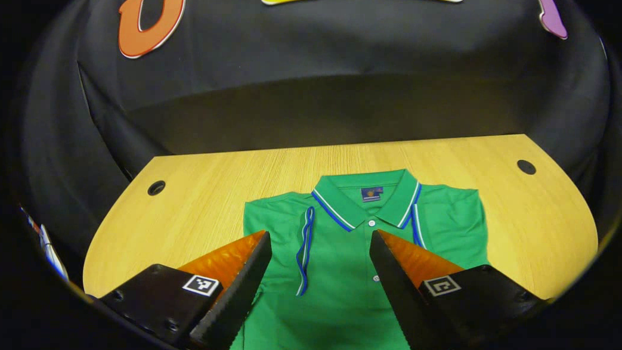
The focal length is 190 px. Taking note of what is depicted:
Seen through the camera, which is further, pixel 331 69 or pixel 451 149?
pixel 451 149

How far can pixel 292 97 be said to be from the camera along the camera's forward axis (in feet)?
1.045

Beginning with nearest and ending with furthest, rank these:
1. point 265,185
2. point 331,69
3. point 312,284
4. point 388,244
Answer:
point 388,244, point 312,284, point 331,69, point 265,185

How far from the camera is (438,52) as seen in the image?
0.214 m

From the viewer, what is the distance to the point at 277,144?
41.4 centimetres

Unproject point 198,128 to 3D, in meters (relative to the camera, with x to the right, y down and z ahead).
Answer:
(-0.268, -0.121, 0.384)

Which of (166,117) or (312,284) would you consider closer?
(312,284)

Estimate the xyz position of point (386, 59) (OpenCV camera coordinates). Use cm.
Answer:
(12.6, -21.6, 24.5)

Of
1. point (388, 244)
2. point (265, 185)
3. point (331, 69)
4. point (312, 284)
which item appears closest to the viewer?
point (388, 244)

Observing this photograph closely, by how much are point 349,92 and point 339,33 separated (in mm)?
123

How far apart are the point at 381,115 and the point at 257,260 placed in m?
0.351

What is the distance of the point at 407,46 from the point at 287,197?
1.201 ft

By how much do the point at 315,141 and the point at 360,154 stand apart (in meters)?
0.102

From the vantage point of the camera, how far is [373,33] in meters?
0.209

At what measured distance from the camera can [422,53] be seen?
224 millimetres

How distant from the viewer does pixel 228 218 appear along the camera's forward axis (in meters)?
0.298

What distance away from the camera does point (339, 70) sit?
0.884ft

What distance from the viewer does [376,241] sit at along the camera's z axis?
13.3 cm

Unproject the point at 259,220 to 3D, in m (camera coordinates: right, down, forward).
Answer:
(-0.082, 0.083, 0.292)

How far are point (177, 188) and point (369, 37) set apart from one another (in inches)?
20.02

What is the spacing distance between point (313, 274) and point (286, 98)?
12.82 inches

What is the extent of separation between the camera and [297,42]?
0.764 feet
